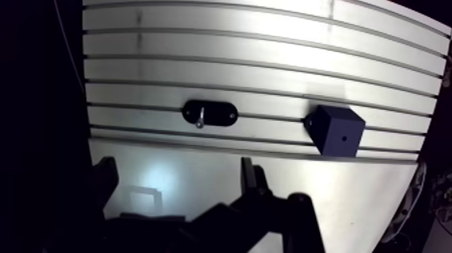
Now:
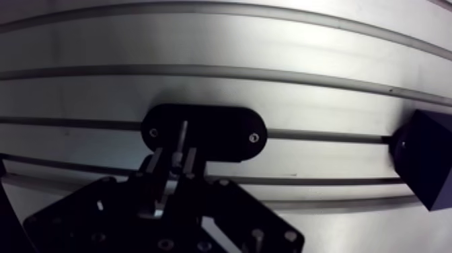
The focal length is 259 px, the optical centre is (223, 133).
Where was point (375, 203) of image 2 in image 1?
[303, 157]
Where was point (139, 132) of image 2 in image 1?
[181, 112]
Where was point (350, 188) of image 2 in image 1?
[285, 146]
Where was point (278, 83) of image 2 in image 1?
[244, 92]
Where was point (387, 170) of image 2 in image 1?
[304, 137]
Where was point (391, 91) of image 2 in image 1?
[303, 95]
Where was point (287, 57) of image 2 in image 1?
[248, 81]
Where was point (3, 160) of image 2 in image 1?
[90, 128]
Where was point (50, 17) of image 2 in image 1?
[138, 54]
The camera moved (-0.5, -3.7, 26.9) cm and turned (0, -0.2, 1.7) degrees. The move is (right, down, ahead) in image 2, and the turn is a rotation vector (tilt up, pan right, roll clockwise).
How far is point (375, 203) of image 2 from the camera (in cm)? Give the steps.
Match in image 1: (303, 157)
Lens distortion: too large to triangulate
Estimated depth ≈ 25.1 cm
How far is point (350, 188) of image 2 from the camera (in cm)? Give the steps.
Match in image 1: (285, 146)
Lens distortion: too large to triangulate
Estimated depth ≈ 24.5 cm
